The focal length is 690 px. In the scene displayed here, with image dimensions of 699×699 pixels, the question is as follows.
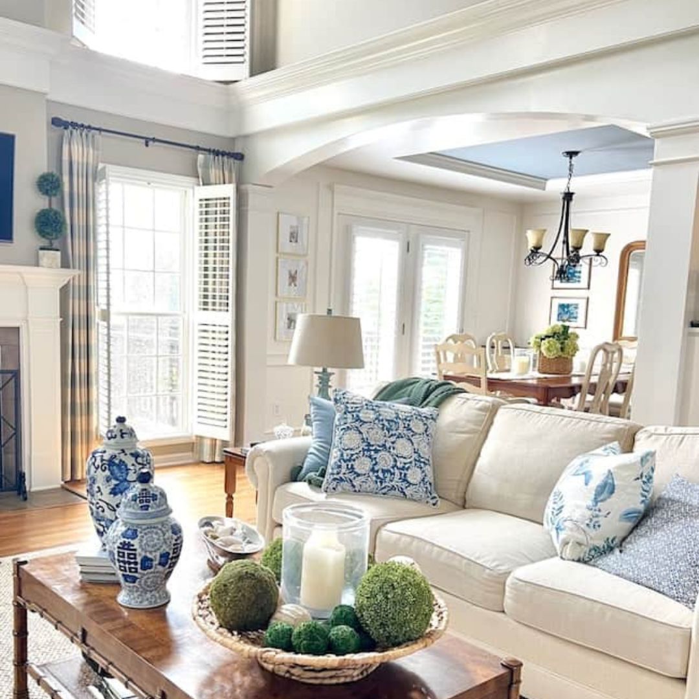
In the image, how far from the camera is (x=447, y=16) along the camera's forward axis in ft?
11.9

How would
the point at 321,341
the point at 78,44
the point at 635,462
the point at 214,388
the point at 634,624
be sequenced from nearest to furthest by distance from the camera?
the point at 634,624 < the point at 635,462 < the point at 321,341 < the point at 78,44 < the point at 214,388

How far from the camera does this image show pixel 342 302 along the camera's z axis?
20.8 feet

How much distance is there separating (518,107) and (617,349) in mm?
2176

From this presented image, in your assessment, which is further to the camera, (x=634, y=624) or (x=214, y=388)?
(x=214, y=388)

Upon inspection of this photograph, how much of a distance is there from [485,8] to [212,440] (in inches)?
138

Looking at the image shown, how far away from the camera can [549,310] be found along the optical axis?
7.62 meters

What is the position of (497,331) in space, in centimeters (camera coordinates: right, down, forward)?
(169, -21, 784)

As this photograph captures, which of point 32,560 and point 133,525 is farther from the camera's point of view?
point 32,560

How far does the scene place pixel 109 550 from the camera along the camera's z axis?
1.72 m

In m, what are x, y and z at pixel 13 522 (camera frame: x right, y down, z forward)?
(-1.85, 0.95, 3.77)

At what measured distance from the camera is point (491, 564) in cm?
225

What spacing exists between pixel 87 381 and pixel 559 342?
3.46 meters

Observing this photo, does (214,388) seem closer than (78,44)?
No

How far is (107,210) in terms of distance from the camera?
4.51 metres

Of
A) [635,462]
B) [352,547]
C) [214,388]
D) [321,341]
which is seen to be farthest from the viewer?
[214,388]

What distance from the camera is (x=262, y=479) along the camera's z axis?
310cm

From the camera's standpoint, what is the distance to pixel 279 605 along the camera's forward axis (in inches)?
62.3

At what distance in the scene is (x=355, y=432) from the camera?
2.95m

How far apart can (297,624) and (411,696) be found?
0.28 meters

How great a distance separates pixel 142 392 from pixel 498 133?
3103mm

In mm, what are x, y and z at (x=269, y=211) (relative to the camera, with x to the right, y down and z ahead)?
(-625, -1075, 5367)

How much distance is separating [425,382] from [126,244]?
264 cm
